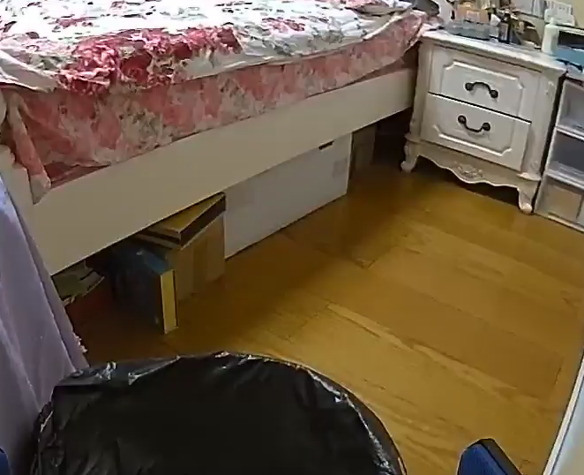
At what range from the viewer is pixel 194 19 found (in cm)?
116.6

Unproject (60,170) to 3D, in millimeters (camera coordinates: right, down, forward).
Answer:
(-392, -121, 868)

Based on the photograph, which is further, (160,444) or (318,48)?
(318,48)

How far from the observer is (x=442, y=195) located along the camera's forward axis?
194.0 cm

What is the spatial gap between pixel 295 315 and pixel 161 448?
2.832ft

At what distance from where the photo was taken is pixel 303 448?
16.72 inches

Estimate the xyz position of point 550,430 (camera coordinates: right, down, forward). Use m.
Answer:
(0.553, 0.386, 1.002)

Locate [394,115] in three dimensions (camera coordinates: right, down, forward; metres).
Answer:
(0.416, -0.494, 2.132)

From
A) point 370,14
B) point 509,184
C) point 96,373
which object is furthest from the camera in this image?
point 509,184

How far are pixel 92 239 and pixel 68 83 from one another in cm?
33.3

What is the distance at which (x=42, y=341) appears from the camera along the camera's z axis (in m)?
0.472

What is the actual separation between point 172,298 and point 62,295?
9.73 inches

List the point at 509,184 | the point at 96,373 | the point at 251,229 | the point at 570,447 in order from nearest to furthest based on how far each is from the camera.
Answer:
the point at 96,373
the point at 570,447
the point at 251,229
the point at 509,184

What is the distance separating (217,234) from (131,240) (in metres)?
0.231

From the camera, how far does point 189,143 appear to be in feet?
3.715

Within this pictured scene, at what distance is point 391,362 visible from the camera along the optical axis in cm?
116.6

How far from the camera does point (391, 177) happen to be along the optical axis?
204.7 centimetres

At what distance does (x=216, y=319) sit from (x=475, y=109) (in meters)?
1.228

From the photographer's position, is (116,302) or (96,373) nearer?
(96,373)

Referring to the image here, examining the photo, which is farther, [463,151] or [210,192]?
[463,151]

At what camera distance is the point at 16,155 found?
75.8 cm

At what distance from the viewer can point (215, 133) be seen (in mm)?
1190

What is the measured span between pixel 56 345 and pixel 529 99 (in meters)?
1.736
